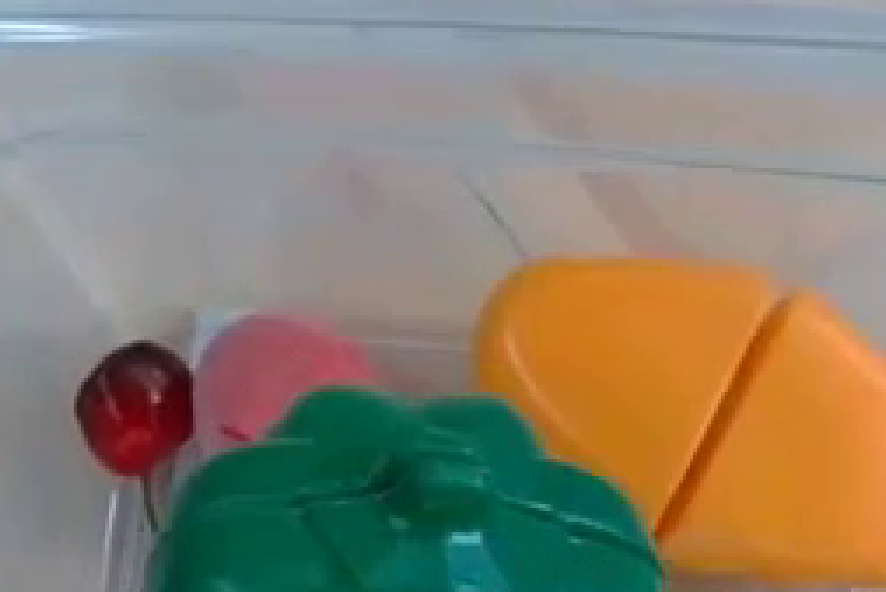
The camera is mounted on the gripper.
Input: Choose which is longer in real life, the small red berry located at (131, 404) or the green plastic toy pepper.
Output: the green plastic toy pepper
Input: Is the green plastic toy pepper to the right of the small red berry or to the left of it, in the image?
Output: right
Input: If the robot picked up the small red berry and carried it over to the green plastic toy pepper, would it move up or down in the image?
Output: down
